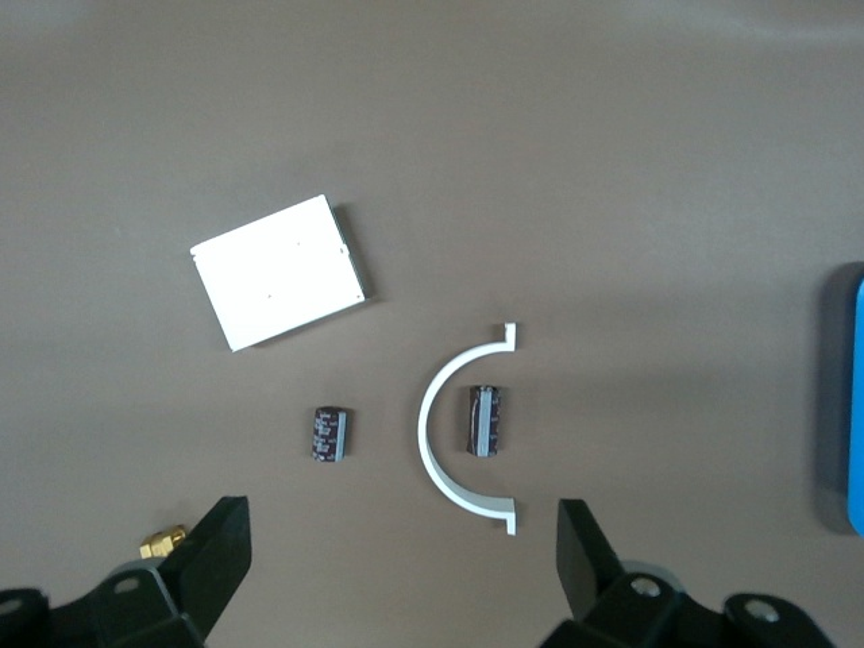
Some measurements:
Relative to the TCP, is the white curved bracket near (481, 505) off to the right? (yes/no)
Answer:
Yes
How far is the fingertip position from the dark electrolytic capacitor near (483, 397)?
Answer:
~31.5 cm
Forward distance along the tool axis, fingertips to the white curved bracket near (481, 505)?
Answer:
~32.0 cm
